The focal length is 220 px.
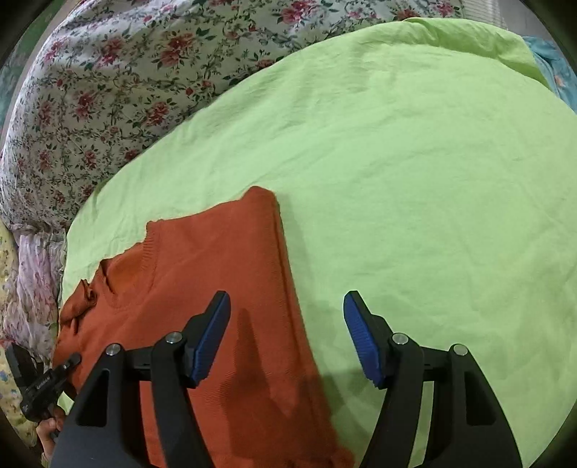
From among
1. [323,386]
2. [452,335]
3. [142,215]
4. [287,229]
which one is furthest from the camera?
[142,215]

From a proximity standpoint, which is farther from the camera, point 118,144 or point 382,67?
point 118,144

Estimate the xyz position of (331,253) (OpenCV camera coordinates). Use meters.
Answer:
(0.033, 0.013, 0.154)

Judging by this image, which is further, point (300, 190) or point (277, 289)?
point (300, 190)

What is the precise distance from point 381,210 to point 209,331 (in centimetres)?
13.5

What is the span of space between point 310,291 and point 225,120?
0.247 metres

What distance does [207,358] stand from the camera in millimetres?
75

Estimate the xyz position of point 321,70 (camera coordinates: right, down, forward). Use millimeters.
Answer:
(47, -213, 223)

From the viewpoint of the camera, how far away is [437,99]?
166 mm

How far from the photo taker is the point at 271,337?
135 mm

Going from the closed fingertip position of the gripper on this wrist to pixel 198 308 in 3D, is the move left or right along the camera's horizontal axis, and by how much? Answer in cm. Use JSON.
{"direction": "left", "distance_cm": 7.2}

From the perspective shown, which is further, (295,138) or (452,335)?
(295,138)

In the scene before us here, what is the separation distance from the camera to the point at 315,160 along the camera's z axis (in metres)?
0.192

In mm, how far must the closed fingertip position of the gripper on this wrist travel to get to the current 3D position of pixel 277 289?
20

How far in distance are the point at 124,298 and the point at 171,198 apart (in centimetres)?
15.1

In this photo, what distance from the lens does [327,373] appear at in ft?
0.399

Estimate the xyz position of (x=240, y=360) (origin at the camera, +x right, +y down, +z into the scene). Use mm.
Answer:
(-30, 86, 132)

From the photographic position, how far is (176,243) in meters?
0.217

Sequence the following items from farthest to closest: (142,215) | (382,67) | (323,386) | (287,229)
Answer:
(142,215), (382,67), (287,229), (323,386)

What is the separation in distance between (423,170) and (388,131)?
54mm

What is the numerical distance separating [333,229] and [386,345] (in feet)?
0.330

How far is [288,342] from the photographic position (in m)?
0.131

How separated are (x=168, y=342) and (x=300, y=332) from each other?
0.299ft

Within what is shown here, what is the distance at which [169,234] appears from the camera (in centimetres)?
22.3

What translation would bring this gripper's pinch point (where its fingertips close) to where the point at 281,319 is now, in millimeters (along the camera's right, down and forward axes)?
(-3, 19, 10)

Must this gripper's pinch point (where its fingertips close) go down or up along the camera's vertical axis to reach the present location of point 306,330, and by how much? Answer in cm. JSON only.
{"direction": "down", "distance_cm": 2.9}

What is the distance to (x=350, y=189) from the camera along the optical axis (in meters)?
0.166
